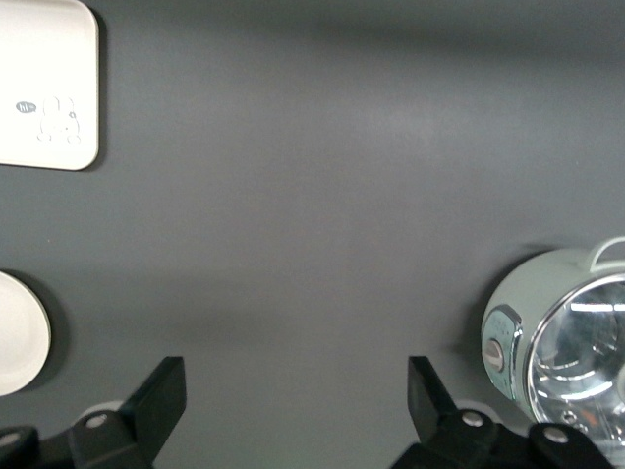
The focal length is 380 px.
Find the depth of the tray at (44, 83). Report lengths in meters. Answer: 0.523 meters or so.
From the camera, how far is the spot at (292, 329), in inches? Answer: It's about 22.8 inches away.
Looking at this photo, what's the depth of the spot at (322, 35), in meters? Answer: Around 0.517 meters.
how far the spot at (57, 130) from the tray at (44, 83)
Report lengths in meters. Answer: Looks like 0.064 meters.
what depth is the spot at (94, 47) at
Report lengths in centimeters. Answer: It's about 51.3 centimeters away.
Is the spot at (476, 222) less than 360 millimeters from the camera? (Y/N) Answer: N
